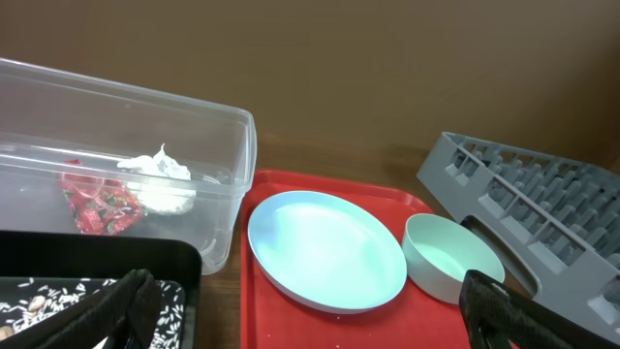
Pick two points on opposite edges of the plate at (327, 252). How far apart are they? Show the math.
Physical span ≈ 18.2 cm
Edge pixels: (251, 215), (400, 290)
Apparent span = sqrt((400 - 251)^2 + (290 - 215)^2) = 167 px
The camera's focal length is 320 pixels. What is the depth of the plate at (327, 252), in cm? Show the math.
Distance from the camera = focal length * physical span / apparent span = 320 * 18.2 / 167 = 34.9 cm
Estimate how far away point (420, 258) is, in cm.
34.0
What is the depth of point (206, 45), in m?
0.522
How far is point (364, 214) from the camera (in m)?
0.425
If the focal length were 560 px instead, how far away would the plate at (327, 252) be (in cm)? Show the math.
Distance from the camera = focal length * physical span / apparent span = 560 * 18.2 / 167 = 61.0 cm
